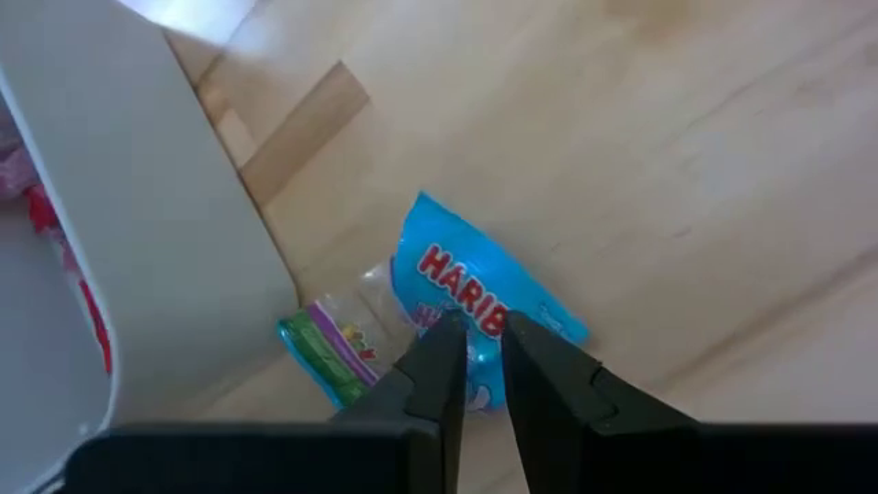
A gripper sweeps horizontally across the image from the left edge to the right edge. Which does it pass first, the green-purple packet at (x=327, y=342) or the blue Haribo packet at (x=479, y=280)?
the green-purple packet
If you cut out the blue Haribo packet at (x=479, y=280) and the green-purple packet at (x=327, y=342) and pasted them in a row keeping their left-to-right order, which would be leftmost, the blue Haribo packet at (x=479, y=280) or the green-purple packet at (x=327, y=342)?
the green-purple packet
